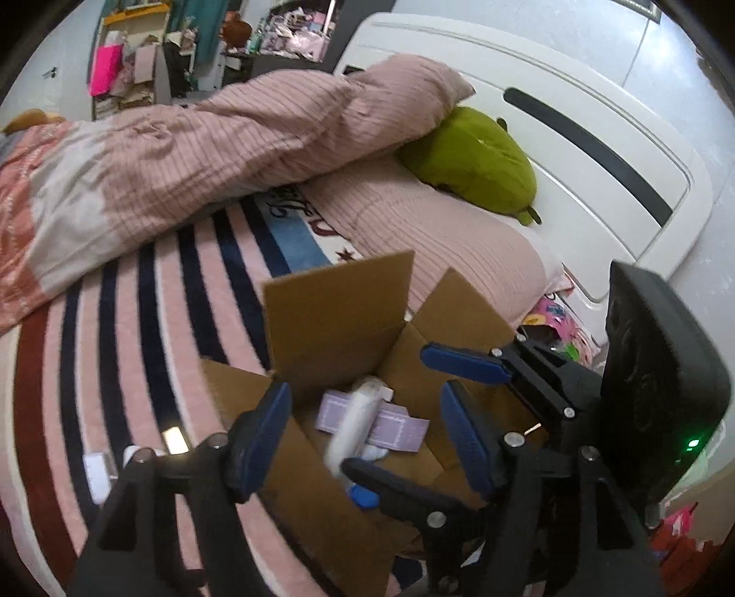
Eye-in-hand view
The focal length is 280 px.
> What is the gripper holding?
Nothing
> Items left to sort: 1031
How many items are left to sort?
There are 1031 items left to sort.
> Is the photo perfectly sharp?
No, slightly blurry
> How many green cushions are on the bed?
Just one
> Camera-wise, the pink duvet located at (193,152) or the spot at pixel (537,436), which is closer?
The spot at pixel (537,436).
